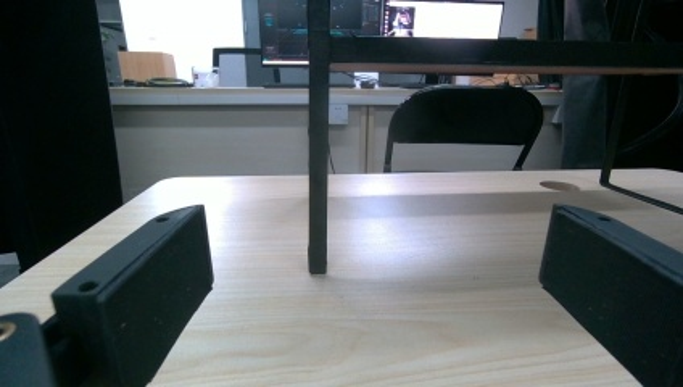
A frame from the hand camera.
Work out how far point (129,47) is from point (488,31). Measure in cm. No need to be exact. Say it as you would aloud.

Three hundred forty-nine centimetres.

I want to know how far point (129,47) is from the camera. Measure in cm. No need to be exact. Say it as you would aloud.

Three hundred fifty-five centimetres.

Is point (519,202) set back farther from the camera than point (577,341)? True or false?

True.

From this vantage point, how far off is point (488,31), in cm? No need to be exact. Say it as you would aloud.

One hundred seventy-three centimetres.

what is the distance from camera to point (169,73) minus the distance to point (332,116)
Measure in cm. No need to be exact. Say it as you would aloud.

One hundred ninety-nine centimetres.

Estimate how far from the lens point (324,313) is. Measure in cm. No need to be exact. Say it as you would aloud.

Twenty-three centimetres.

